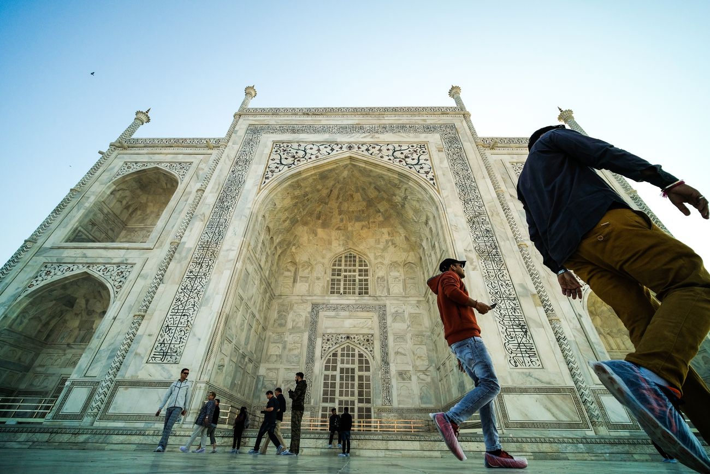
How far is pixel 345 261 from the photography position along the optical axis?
11633mm

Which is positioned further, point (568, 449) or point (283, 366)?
point (283, 366)

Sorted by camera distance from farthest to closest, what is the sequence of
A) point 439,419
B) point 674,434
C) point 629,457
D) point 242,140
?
point 242,140 > point 629,457 > point 439,419 > point 674,434

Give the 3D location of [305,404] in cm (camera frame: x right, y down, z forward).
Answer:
(-135, 457, 866)

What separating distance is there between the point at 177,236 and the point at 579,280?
1035 centimetres

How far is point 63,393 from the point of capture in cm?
629

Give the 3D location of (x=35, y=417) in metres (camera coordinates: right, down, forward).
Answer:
(-7.72, 4.35, 7.64)

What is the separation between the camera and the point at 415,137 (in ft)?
35.8

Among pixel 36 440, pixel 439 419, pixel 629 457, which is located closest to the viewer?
pixel 439 419

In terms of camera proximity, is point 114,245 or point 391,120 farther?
point 391,120

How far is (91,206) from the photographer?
9750 mm

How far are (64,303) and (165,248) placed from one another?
334 centimetres

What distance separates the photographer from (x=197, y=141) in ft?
37.6

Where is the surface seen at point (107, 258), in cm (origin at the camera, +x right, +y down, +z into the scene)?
(-664, 59, 851)

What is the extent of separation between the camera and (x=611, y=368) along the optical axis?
1.33 m

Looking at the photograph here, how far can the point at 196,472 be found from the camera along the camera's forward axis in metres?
1.37

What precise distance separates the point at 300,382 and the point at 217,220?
5225 millimetres

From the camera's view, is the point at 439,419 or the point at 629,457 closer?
the point at 439,419

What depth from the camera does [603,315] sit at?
874 cm

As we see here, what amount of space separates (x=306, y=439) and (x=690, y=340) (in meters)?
5.92

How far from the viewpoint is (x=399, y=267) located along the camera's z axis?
36.9 ft

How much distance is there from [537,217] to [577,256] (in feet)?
1.29

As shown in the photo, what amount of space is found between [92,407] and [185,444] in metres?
2.23
